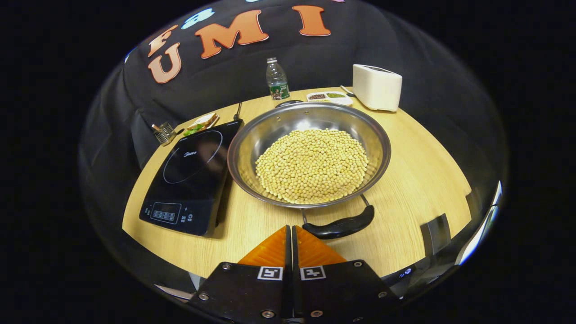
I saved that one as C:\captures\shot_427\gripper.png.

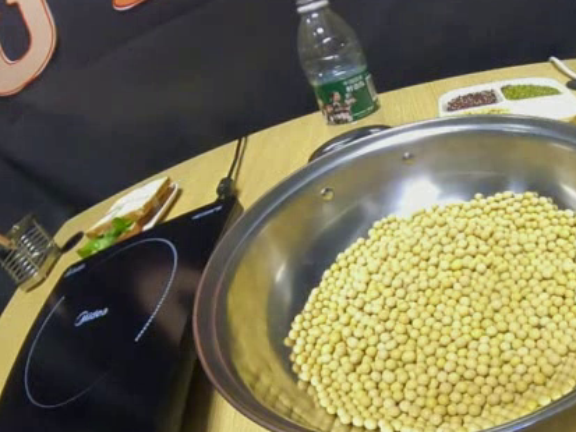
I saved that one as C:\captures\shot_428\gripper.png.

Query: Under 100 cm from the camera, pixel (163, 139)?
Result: yes
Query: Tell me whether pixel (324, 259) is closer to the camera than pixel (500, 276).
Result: no
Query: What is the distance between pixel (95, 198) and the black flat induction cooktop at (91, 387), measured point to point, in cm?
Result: 71.1
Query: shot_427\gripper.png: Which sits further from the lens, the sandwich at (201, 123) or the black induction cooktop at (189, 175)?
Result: sandwich
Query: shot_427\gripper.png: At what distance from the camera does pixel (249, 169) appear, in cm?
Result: 24.0
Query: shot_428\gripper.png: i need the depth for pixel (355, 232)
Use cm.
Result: 30.7
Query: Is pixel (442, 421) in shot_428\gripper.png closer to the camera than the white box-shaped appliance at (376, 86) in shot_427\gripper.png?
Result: yes
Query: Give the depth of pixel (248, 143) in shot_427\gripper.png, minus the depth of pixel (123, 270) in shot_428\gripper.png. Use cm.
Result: -14.2
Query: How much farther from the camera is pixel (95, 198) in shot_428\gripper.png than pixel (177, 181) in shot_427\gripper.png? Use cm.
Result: 67.0
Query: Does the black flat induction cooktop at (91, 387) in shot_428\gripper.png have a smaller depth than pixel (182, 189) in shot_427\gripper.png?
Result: no
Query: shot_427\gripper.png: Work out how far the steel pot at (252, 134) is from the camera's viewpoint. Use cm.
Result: 27.4
